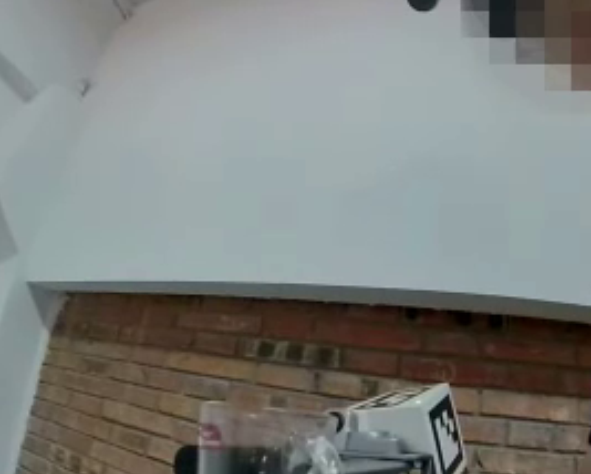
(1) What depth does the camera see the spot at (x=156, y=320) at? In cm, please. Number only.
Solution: 85.2
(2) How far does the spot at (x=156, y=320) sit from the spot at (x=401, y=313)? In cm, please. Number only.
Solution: 62.9
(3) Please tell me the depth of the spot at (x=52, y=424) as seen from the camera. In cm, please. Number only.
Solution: 69.3
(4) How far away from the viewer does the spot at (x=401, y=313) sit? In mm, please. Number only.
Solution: 795
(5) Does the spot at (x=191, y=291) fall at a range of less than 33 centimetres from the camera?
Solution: no
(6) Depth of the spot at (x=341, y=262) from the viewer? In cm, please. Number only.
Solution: 71.8
